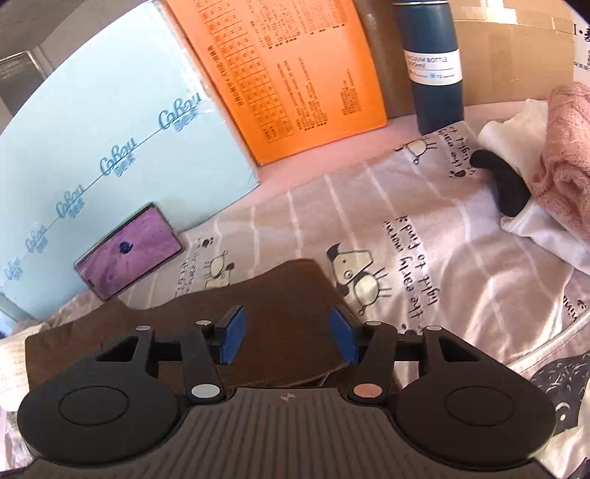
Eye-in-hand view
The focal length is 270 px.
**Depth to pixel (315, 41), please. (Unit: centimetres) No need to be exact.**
26cm.

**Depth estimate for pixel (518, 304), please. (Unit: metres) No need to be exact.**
0.14m.

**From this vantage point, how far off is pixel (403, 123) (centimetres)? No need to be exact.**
33cm.

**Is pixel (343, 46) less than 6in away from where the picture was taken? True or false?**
False.

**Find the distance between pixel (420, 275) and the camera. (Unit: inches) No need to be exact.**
7in.

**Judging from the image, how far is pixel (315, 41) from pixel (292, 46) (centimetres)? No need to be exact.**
3cm.

